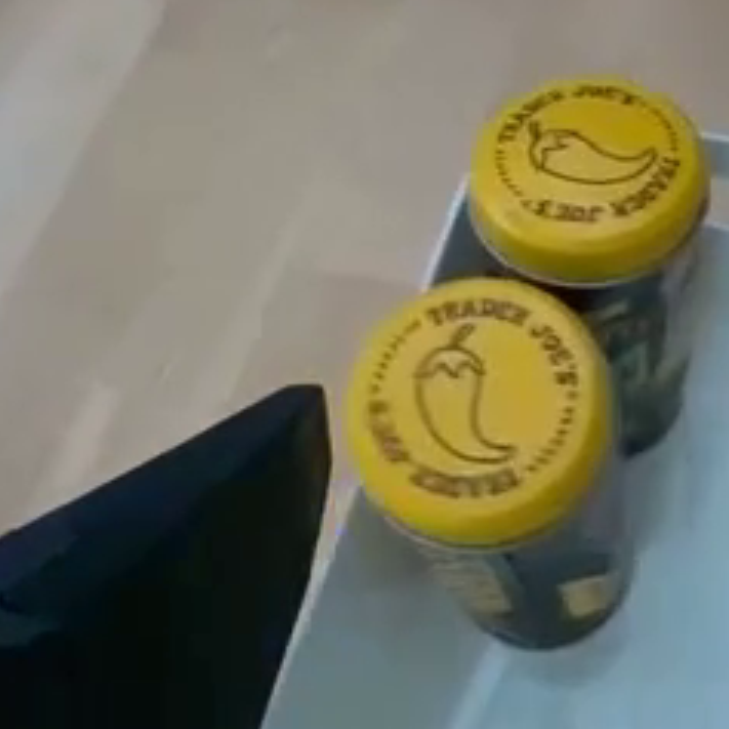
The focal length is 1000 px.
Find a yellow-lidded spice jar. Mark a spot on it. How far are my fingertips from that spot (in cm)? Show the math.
Where the fingertips would meet: pixel (609, 436), depth ≈ 11.0 cm
Yellow-lidded spice jar: pixel (478, 401), depth ≈ 17.6 cm
Ahead = object depth - fingertip depth = 17.6 - 11.0 = 6.6 cm
Right of the fingertips ≈ -1.7 cm
Down from the fingertips ≈ 0.5 cm
Total distance = √(ahead² + right² + down²) = √(6.6² + (-1.7)² + 0.5²) = 6.8 cm
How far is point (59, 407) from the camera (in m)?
0.311
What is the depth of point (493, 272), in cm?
23.5
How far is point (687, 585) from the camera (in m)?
0.264
